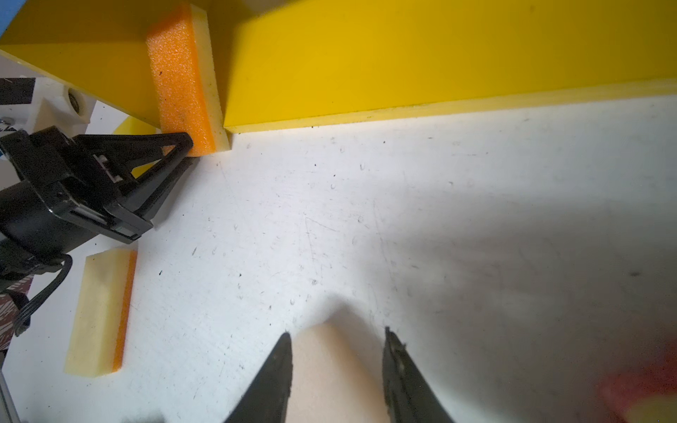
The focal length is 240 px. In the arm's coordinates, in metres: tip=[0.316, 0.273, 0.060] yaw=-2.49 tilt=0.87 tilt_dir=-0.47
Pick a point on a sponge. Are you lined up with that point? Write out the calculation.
Sponge: pixel (177, 41)
Spot straight below the gripper: (374, 325)
Error right in the picture: about -0.157 m
Error up in the picture: about 0.221 m
Picture right, in the arm's axes = (cos(yaw), sin(yaw)) = (cos(-2.49), sin(-2.49)) = (-0.795, -0.606)
Picture up, in the arm's axes = (-sin(yaw), cos(yaw)) = (0.606, -0.795)
Move = error right * picture right + error up * picture up = -0.157 * (-0.795, -0.606) + 0.221 * (0.606, -0.795) = (0.259, -0.081) m
Target = tip + move = (0.316, 0.273) + (0.259, -0.081) = (0.575, 0.192) m
Distance to move = sqrt(0.259^2 + (-0.081)^2) = 0.271 m
Lined up (within 0.02 m)? 0.271 >= 0.02, so no
